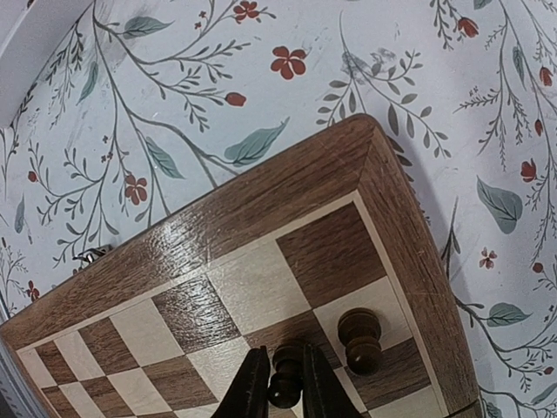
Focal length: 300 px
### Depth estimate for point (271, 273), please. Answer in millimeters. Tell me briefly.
About 107 millimeters from the camera.

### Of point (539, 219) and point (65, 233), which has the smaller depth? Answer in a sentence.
Point (539, 219) is the nearer one.

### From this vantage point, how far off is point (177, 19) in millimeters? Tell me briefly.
Looks like 126 millimeters.

